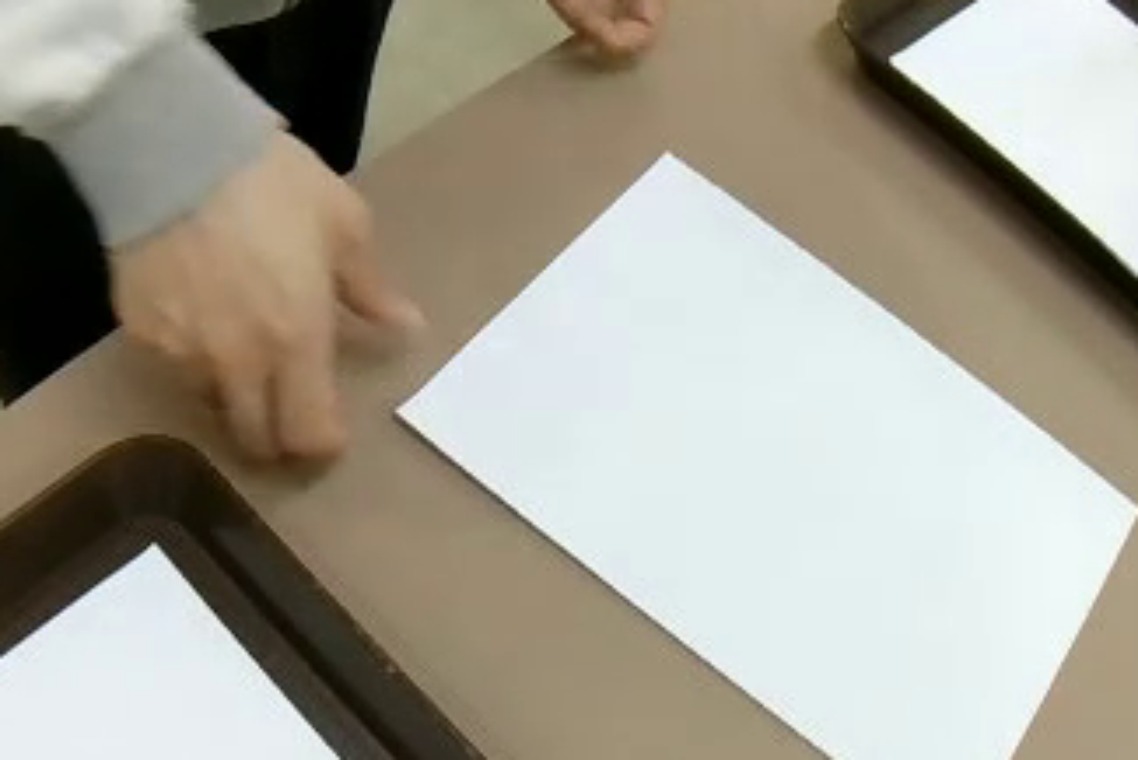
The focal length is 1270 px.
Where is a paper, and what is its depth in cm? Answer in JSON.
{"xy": [726, 432], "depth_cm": 55.6}
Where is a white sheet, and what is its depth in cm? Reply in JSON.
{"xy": [1045, 68], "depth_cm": 70.6}
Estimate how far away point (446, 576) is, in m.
0.504
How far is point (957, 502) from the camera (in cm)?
56.7
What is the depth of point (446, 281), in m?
0.562
